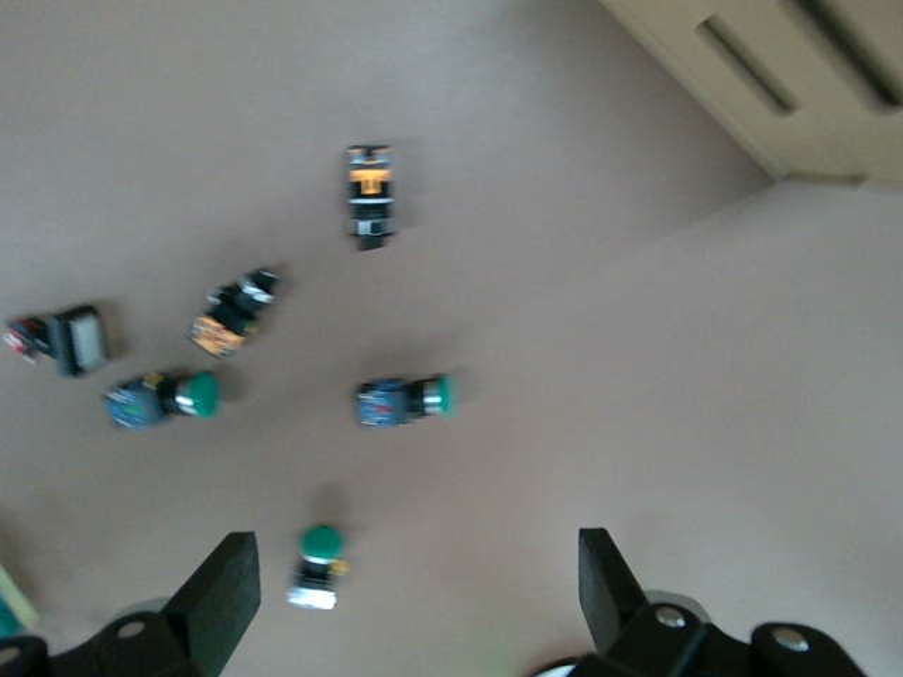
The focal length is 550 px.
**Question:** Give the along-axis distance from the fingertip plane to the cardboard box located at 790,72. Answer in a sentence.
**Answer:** Projected onto the approach axis, the distance from the fingertips to the cardboard box located at 790,72 comes to 17.9 centimeters.

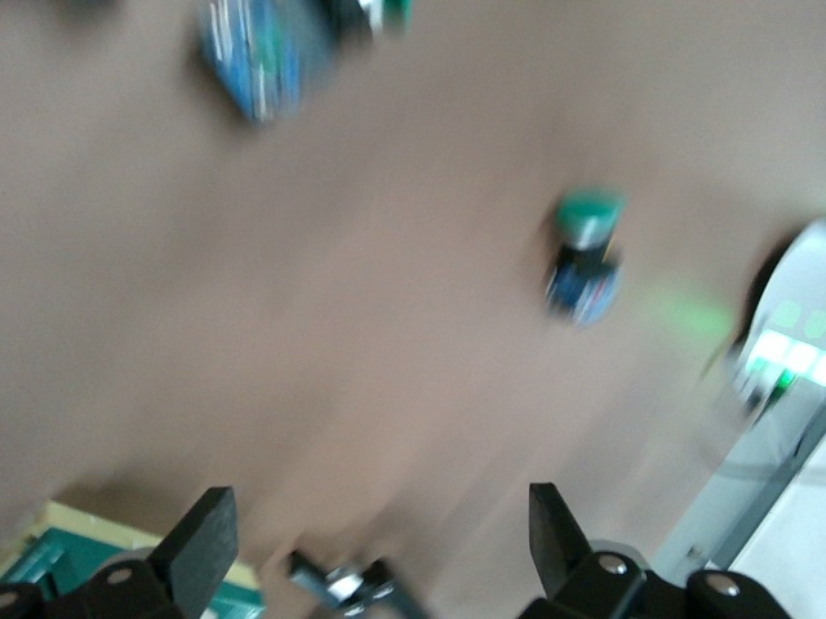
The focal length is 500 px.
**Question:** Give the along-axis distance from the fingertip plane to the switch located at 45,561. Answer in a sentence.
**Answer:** Projected onto the approach axis, the distance from the fingertips to the switch located at 45,561 comes to 3.4 centimeters.

